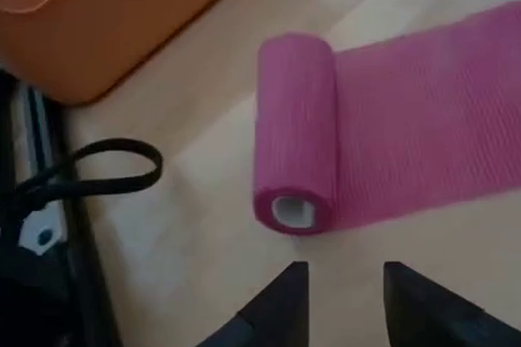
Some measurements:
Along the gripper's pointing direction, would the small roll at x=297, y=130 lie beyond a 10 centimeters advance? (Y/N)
N
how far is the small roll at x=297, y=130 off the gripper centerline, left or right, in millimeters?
left: 15
